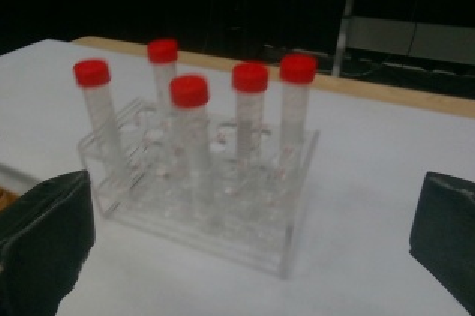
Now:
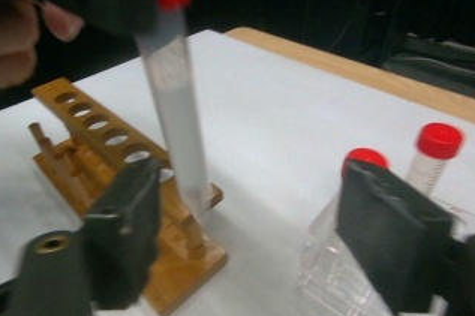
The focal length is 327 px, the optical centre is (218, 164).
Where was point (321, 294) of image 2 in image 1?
[127, 218]
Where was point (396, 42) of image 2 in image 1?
[254, 52]
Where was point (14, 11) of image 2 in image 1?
moved
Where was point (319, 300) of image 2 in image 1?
[126, 222]
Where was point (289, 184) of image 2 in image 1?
hidden
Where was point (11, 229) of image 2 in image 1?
out of view
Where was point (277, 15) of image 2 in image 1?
[143, 36]
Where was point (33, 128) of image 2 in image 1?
out of view
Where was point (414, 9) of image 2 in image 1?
[263, 24]
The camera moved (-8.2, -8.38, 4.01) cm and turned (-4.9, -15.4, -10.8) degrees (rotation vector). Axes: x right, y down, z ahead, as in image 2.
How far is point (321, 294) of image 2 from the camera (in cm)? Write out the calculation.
In image 1: (127, 218)
Lens distortion: small
Corrected for the turn = (127, 218) rotated by (4.9, 15.4, 10.8) degrees = (212, 179)
Parallax in y = 179 − 294 = -115 px
Pixels from centre = 179 − 164 = 15 px
Depth = (focal length × move down − pixels from centre × move ahead) / parallax = (327 × (-8.38) − 15 × 4.01) / (-115) = (-2740.26 − 60.15) / (-115) = -2800.41 / (-115) = 24.4 cm
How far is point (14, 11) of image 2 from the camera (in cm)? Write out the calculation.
In image 1: it moved, so can't triangulate
Depth by eye ≈ 14.8 cm
